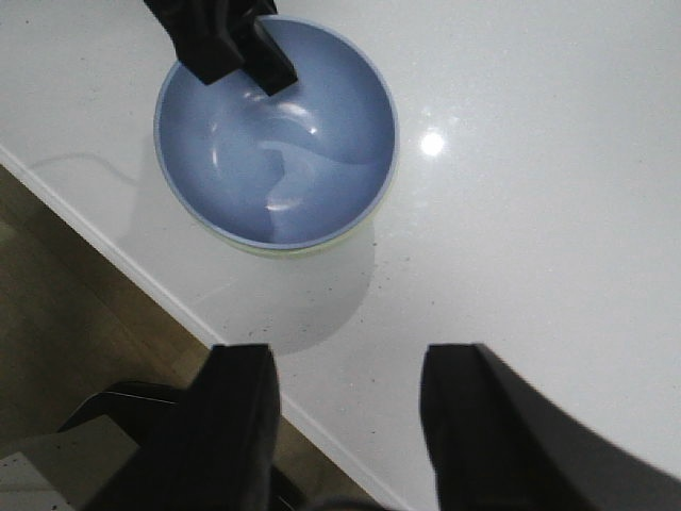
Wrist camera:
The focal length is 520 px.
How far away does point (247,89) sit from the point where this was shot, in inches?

13.2 in.

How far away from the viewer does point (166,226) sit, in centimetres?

35.5 cm.

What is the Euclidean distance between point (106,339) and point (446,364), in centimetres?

104.5 cm.

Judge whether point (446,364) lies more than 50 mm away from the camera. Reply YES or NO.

YES.

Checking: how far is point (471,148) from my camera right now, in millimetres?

375 mm.

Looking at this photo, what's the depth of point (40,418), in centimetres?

97.3 cm.

